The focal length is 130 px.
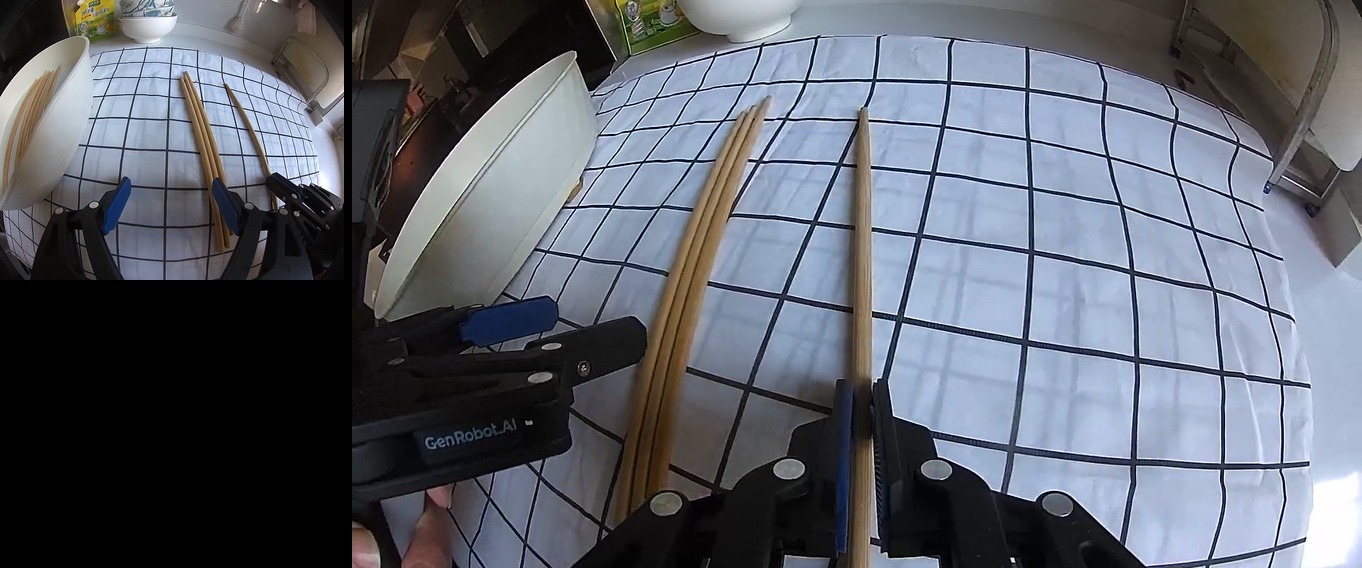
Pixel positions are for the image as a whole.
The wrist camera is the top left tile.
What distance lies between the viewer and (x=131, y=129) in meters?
0.145

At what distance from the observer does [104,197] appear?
82 mm

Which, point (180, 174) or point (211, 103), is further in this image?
point (211, 103)

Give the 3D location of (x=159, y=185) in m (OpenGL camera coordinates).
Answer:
(-0.012, -0.040, -0.125)

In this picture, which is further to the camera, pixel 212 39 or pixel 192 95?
pixel 212 39

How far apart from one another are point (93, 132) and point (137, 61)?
0.469 ft

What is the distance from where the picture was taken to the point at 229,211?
0.251ft

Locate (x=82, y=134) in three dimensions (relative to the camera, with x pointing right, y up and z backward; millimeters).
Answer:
(-104, 11, -127)

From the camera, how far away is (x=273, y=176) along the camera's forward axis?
0.124m

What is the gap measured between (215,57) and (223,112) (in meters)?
0.120

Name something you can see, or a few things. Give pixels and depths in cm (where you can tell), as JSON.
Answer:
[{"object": "yellow seasoning pouch", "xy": [96, 19]}, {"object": "checked cloth", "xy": [139, 128], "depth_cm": 14.7}, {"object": "white oval basin", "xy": [71, 112], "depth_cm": 8.7}]

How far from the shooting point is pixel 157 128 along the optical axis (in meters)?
0.149

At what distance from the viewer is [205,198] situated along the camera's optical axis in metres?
0.123

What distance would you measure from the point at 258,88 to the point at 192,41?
20.8 cm

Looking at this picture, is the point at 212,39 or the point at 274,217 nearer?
the point at 274,217

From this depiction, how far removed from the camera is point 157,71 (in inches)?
7.42

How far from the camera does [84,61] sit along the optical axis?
8.7cm

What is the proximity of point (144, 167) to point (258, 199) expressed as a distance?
0.142 meters
